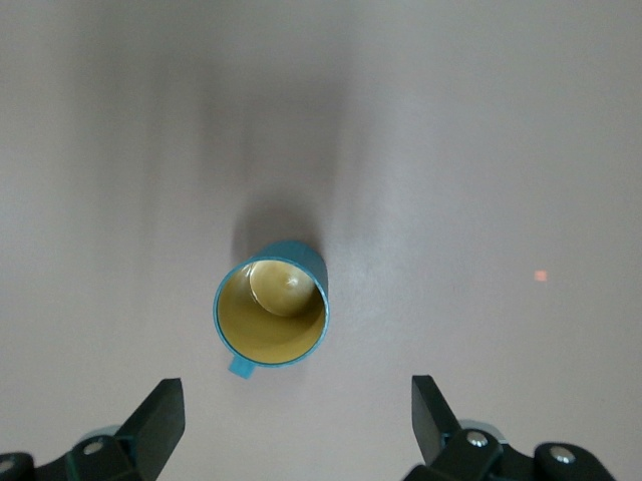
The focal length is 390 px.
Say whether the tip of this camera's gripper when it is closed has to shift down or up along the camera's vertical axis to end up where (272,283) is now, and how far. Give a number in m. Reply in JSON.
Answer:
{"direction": "up", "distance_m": 0.022}

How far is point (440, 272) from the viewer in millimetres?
354

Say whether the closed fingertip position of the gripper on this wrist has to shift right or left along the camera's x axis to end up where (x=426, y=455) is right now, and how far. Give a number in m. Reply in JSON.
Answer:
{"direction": "right", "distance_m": 0.044}

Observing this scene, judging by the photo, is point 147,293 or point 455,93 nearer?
point 455,93

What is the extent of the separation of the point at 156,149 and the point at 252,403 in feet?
0.841

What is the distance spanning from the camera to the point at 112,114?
0.343 m

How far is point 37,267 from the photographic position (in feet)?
1.202

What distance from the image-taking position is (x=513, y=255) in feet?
1.145

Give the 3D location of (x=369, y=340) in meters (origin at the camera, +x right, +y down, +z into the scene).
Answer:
(0.044, 0.093, 0.366)

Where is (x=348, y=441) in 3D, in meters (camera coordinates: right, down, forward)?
(0.025, 0.198, 0.382)

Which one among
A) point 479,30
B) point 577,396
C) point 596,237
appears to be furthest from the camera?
point 577,396

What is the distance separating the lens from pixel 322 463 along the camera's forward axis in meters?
0.387

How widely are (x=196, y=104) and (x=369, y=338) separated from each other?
0.865ft

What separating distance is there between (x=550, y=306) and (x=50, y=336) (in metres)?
0.477

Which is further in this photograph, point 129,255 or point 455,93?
point 129,255

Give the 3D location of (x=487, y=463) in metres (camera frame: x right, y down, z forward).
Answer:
(0.040, 0.054, 0.094)

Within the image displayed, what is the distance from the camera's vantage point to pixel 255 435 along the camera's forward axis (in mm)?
385

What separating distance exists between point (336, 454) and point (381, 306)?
16.0 centimetres

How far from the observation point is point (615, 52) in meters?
0.321

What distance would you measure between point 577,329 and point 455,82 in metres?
0.250

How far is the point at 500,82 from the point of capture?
0.328 metres

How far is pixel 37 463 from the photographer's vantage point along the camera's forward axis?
1.308 ft

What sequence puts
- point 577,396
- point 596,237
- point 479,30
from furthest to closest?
1. point 577,396
2. point 596,237
3. point 479,30

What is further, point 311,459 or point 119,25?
point 311,459

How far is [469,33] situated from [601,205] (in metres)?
0.189

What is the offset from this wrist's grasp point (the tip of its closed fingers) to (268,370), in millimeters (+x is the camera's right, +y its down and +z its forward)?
(-42, 64, 210)

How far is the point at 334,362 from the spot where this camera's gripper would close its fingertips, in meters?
0.215
